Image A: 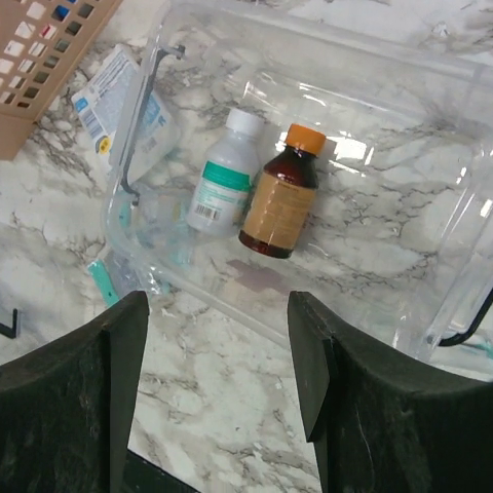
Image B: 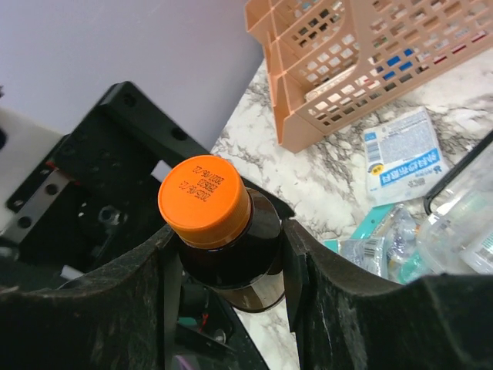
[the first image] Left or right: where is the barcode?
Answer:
Left.
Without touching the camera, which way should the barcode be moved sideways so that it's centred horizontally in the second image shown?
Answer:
Left.
